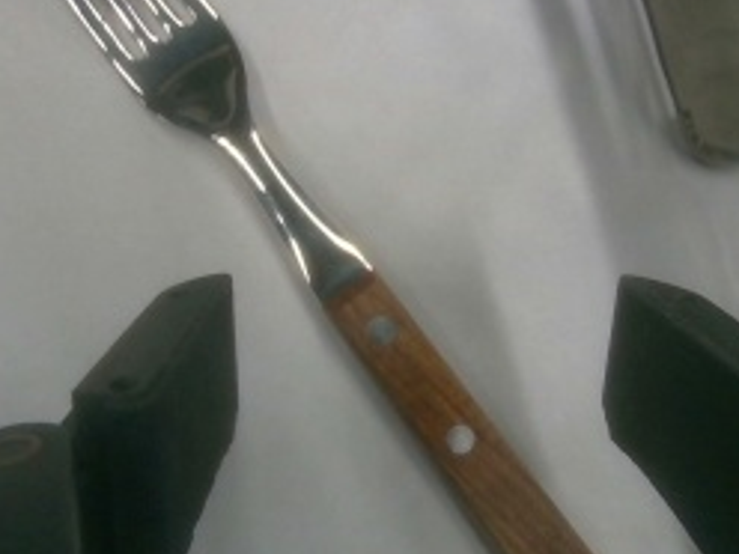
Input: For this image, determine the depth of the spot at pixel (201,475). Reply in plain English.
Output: It's about 8.2 cm away.
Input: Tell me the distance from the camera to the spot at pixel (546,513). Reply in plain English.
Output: 13.1 cm from the camera.
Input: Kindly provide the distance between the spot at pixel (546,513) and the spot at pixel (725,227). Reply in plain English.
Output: roughly 7.5 cm
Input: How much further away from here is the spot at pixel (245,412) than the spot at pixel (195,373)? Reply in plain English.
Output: Around 5.8 cm deeper.
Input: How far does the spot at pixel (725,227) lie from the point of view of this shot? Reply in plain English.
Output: 14.5 cm, roughly.
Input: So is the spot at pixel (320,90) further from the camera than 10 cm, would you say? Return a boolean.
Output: true
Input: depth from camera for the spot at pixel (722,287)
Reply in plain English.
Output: Roughly 14.5 cm from the viewpoint.
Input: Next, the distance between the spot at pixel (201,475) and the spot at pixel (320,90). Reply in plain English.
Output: Looks like 8.8 cm.
